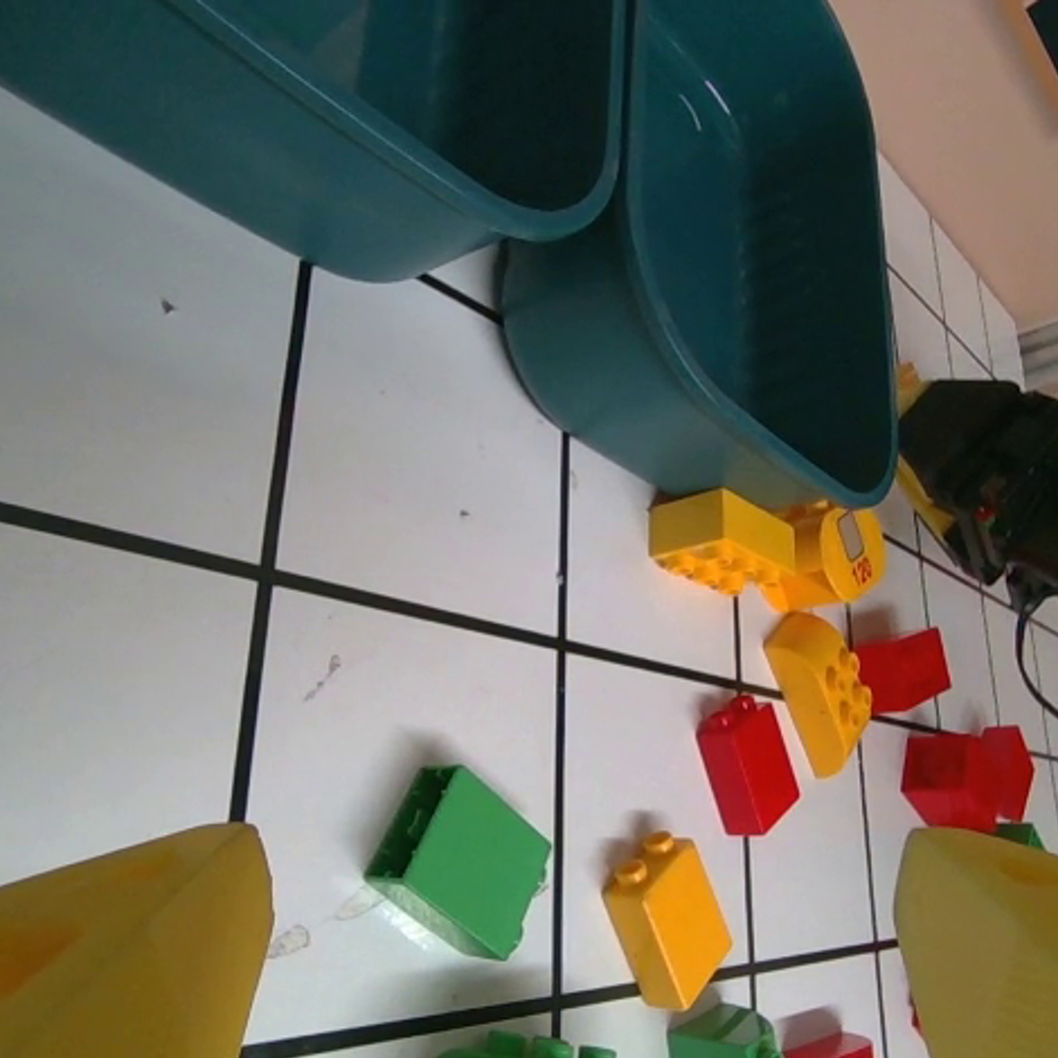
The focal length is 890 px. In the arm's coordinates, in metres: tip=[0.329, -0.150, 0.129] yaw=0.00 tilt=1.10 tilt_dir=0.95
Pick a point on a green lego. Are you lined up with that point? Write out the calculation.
Green lego: at (458, 861)
Going straight down, the gripper lands at: (108, 868)
Offset right in the image ≈ 0.074 m
Offset up in the image ≈ 0.003 m
Image right, in the arm's axes = (cos(yaw), sin(yaw)) = (cos(0.00), sin(0.00)) = (1.000, 0.000)
Image up, in the arm's axes = (-sin(yaw), cos(yaw)) = (0.000, 1.000)
Move = offset right × image right + offset up × image up = 0.074 × (1.000, 0.000) + 0.003 × (0.000, 1.000) = (0.074, 0.003) m
Target = tip + move = (0.329, -0.150) + (0.074, 0.003) = (0.403, -0.147) m
Length of the move = √(0.074² + 0.003²) = 0.074 m
Lined up (within 0.02 m)? 0.074 ≥ 0.02, so no
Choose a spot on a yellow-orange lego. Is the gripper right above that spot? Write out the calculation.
Yellow-orange lego: at (667, 917)
Going straight down, the gripper lands at: (108, 868)
Offset right in the image ≈ 0.155 m
Offset up in the image ≈ -0.013 m
Image right, in the arm's axes = (cos(yaw), sin(yaw)) = (cos(0.00), sin(0.00)) = (1.000, 0.000)
Image up, in the arm's axes = (-sin(yaw), cos(yaw)) = (0.000, 1.000)
Move = offset right × image right + offset up × image up = 0.155 × (1.000, 0.000) + (-0.013) × (0.000, 1.000) = (0.155, -0.013) m
Target = tip + move = (0.329, -0.150) + (0.155, -0.013) = (0.484, -0.163) m
Length of the move = √(0.155² + (-0.013)²) = 0.156 m
Lined up (within 0.02 m)? 0.156 ≥ 0.02, so no
